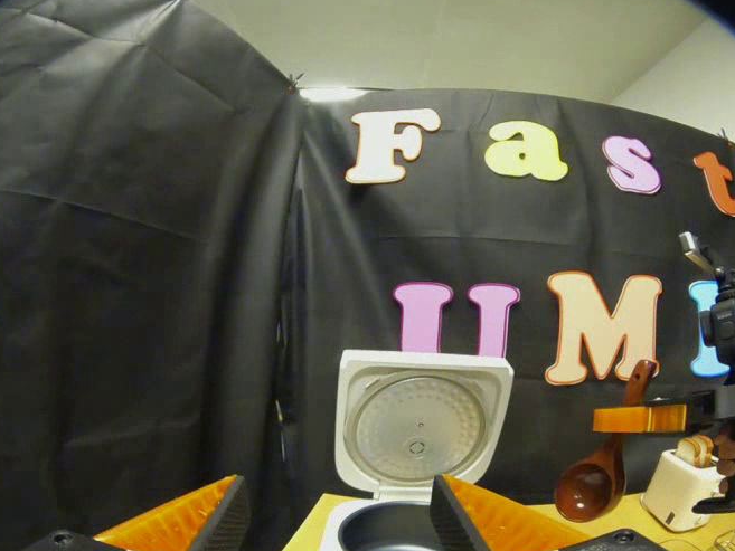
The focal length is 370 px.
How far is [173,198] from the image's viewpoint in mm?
628

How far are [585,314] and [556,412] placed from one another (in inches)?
11.64

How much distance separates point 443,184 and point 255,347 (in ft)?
2.360

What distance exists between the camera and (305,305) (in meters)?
0.906

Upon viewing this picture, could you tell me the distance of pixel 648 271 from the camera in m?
0.781

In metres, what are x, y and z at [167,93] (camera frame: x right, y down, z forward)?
(-0.403, -0.459, 0.578)

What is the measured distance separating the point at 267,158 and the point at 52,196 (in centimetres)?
67.1

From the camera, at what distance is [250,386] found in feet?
2.459

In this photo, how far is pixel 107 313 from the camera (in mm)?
474

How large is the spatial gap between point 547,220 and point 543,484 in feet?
2.650

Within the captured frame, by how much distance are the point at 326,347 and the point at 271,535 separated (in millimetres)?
652

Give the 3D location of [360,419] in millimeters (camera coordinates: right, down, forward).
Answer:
(-7, 216, 438)

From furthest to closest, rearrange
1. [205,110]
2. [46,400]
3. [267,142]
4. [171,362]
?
[267,142] → [205,110] → [171,362] → [46,400]

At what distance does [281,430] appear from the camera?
0.848 meters

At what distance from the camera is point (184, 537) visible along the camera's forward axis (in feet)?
0.237

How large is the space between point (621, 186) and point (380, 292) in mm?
841

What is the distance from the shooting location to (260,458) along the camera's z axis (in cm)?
72.6

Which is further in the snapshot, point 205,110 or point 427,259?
point 427,259

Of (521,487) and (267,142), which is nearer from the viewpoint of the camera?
(521,487)

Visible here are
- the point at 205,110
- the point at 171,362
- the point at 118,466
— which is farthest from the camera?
the point at 205,110

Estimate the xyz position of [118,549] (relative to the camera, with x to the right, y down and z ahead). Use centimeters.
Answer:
(-6.7, 8.1, 5.0)

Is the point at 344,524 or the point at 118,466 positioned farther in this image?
the point at 118,466

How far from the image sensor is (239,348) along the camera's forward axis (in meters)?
0.763
